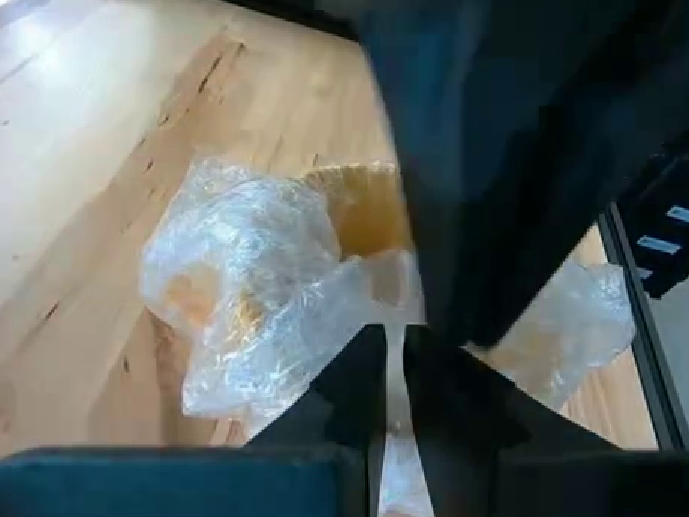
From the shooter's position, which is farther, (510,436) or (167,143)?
(167,143)

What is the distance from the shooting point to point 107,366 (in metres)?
0.19

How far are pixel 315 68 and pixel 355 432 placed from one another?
34.5cm

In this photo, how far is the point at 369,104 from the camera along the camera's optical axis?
1.151 ft

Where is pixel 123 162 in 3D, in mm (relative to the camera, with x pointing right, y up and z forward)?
(-118, 51, 261)

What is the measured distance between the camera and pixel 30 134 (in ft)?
0.85

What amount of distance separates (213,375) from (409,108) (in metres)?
0.08

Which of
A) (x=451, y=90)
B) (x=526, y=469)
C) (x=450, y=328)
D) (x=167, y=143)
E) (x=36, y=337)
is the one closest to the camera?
(x=526, y=469)

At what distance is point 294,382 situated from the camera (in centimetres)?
11.3

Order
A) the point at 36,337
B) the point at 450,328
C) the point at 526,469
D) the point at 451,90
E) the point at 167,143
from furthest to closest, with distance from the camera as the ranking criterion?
the point at 167,143
the point at 36,337
the point at 450,328
the point at 451,90
the point at 526,469

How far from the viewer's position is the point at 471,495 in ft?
0.21

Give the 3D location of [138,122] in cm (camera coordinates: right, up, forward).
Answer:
(-12.0, 7.9, 28.3)

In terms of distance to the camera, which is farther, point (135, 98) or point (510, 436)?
point (135, 98)

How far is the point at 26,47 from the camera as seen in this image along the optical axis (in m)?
0.30

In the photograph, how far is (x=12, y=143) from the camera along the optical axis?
0.827 ft

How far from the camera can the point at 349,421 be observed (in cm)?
6.3

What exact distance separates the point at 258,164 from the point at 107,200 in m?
0.08

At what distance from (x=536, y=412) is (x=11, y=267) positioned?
223 mm

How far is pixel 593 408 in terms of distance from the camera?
8.98 inches

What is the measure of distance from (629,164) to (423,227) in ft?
0.13

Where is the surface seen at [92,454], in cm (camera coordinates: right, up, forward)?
(-1.8, -1.4, 3.4)

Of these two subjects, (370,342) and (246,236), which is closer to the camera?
(370,342)
